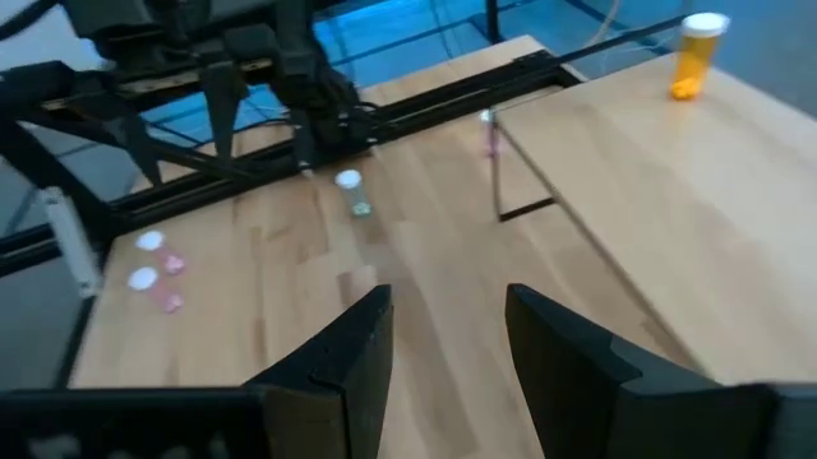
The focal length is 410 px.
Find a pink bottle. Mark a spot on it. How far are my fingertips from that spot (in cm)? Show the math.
Where the fingertips would meet: at (457, 301), depth ≈ 10.9 cm
Pink bottle: at (151, 244), depth ≈ 49.7 cm
Forward = object depth - fingertip depth = 49.7 - 10.9 = 38.8 cm
Right of the fingertips ≈ -33.3 cm
Down from the fingertips ≈ -0.3 cm
Straight-line distance = √(forward² + right² + down²) = √(38.8² + (-33.3)² + (-0.3)²) = 51.1 cm
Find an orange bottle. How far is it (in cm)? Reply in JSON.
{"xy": [705, 26], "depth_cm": 30.4}
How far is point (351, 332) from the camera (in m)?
0.08
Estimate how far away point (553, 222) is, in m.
0.47
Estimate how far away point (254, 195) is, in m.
0.61
